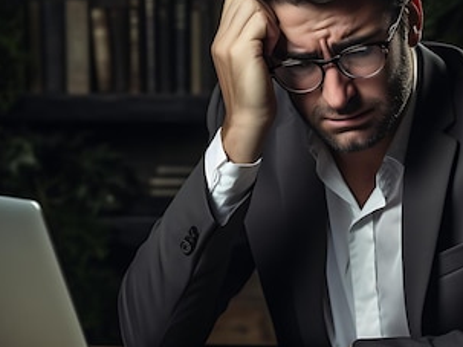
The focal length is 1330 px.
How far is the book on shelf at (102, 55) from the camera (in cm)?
375.4
